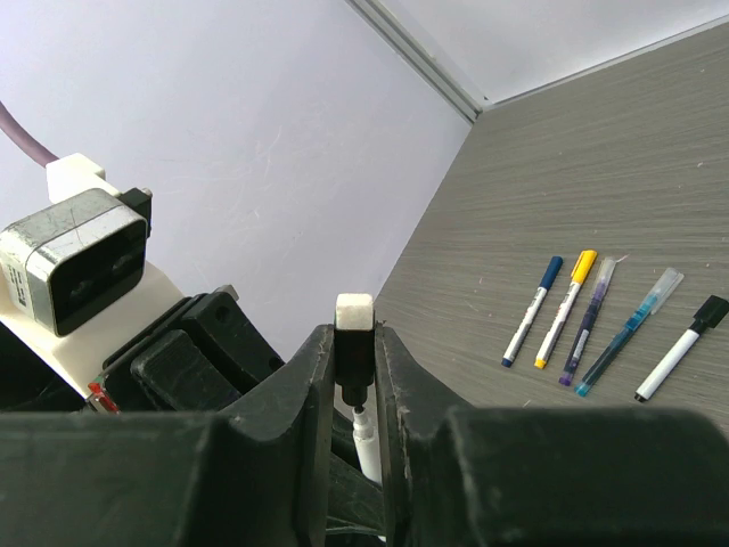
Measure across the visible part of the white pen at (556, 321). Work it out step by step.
Physical size ≈ 14.0 cm
Edges: (536, 365), (590, 250)
Size in the image = √((590 − 536)² + (365 − 250)²) = 127 px
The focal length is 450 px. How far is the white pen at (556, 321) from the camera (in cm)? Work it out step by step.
Distance = focal length × physical size / size in the image = 450 × 14.0 / 127 = 49.6 cm
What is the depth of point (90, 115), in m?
0.661
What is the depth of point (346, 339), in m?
0.135
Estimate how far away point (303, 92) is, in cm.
79.2
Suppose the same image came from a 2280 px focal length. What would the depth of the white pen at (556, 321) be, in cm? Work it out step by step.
Distance = focal length × physical size / size in the image = 2280 × 14.0 / 127 = 251.3 cm
